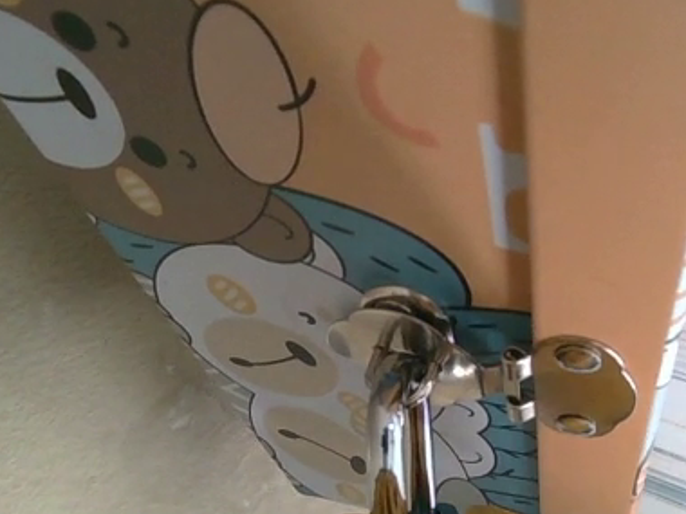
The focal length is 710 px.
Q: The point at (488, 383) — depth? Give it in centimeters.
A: 8.1 cm.
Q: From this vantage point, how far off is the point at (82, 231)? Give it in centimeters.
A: 12.5 cm.
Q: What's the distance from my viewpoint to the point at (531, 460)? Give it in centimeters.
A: 9.9 cm.
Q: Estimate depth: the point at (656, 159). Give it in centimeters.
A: 4.7 cm.
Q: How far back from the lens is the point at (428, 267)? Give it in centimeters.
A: 7.1 cm.
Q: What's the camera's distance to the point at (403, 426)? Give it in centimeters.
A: 7.6 cm.
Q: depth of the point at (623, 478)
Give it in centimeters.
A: 9.1 cm.
